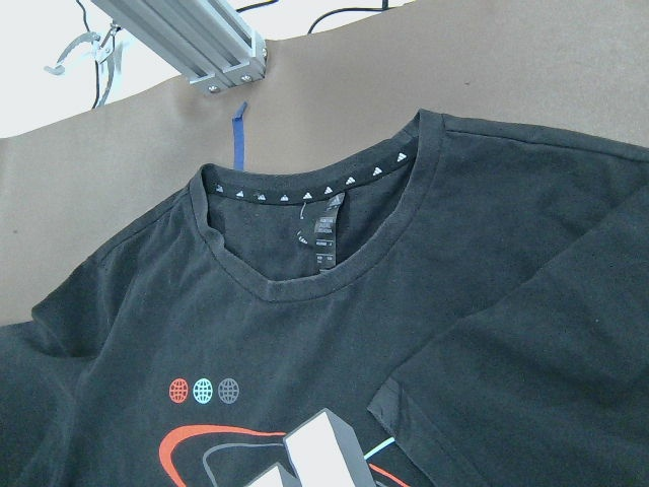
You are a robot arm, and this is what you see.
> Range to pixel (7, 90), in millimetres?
743 millimetres.
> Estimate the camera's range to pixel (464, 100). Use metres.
0.322 metres.
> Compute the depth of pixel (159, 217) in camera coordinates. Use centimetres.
40.3 centimetres.
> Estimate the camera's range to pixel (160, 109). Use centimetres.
43.7 centimetres.
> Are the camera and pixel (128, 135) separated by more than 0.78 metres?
No.
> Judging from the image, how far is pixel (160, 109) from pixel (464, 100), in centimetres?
27.6 centimetres.
